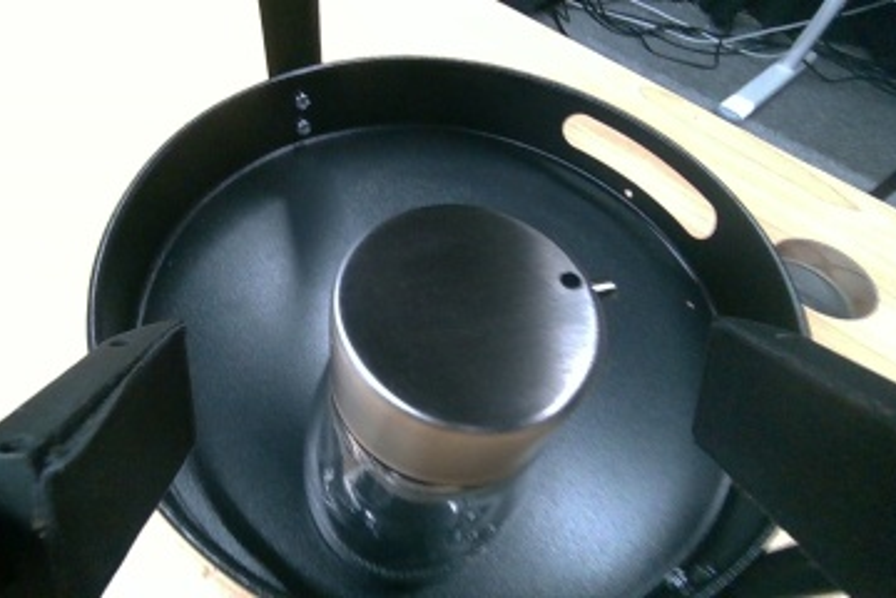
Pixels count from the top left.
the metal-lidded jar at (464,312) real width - 3.9 cm
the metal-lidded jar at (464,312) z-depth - 9.9 cm
